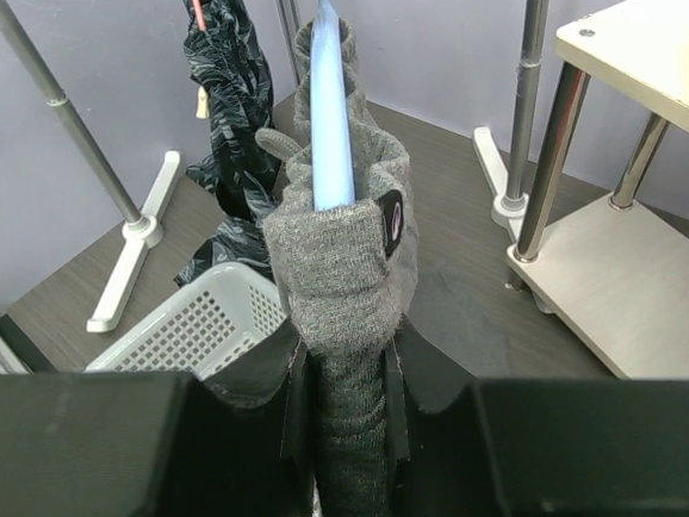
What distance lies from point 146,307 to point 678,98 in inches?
26.15

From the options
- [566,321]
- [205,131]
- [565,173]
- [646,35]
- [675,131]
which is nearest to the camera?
[646,35]

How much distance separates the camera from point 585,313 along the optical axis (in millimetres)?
517

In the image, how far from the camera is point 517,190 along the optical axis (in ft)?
2.133

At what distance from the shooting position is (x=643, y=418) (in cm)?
3.2

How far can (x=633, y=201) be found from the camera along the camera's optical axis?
60.6 centimetres

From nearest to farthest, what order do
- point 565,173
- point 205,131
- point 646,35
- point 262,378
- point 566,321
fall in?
point 262,378 < point 646,35 < point 566,321 < point 565,173 < point 205,131

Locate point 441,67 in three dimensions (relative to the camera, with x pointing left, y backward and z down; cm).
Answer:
(-16.3, -77.2, -32.2)

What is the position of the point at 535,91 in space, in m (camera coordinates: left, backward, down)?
(-0.220, -0.524, -0.193)

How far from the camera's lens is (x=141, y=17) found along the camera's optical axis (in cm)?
71.5

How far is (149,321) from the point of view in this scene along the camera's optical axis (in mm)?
539

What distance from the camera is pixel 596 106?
2.103ft

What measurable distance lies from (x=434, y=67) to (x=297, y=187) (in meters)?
0.733

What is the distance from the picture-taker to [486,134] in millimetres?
788

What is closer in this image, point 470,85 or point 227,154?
point 227,154

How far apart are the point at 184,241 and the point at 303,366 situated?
2.339ft

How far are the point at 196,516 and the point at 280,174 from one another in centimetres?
44.4

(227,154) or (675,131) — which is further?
(675,131)

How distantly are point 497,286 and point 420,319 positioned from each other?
0.387 feet

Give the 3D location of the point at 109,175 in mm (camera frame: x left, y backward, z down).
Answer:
(331, -662, -117)

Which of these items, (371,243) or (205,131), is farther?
(205,131)

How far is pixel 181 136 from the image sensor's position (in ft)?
2.833

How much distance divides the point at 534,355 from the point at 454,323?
104 mm
